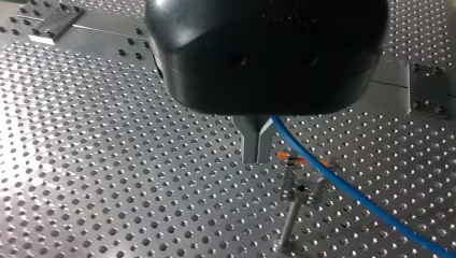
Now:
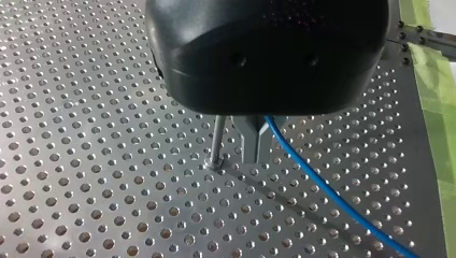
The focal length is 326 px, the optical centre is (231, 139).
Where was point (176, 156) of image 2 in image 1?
[250, 238]
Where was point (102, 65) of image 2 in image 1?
[179, 146]
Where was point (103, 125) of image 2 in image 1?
[185, 208]
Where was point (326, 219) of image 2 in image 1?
out of view
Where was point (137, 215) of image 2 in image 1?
out of view
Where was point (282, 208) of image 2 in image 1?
out of view
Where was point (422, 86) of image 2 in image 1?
out of view
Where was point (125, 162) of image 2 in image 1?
[206, 246]
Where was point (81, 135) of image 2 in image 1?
[167, 218]
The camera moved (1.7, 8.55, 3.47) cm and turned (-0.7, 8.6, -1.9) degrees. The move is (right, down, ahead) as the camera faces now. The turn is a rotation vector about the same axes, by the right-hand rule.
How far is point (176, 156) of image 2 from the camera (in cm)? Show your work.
Match in image 1: (250, 238)
Lens distortion: small
With the camera's turn undone = (250, 238) rotated by (0.7, -8.6, 1.9) degrees = (198, 234)
Disparity in y = 234 − 156 = 78 px
Pixels from centre = 234 − 139 = 95 px
Depth = (focal length × move down − pixels from centre × move ahead) ÷ disparity = (326 × 8.55 − 95 × 3.47) ÷ 78 = (2787.3 − 329.65) ÷ 78 = 2457.65 ÷ 78 = 31.5 cm
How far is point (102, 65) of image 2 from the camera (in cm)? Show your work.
Match in image 1: (179, 146)
Lens distortion: small
With the camera's turn undone = (179, 146) rotated by (0.7, -8.6, 1.9) degrees = (127, 140)
Disparity in y = 140 − 65 = 75 px
Pixels from centre = 140 − 139 = 1 px
Depth = (focal length × move down − pixels from centre × move ahead) ÷ disparity = (326 × 8.55 − 1 × 3.47) ÷ 75 = (2787.3 − 3.47) ÷ 75 = 2783.83 ÷ 75 = 37.1 cm
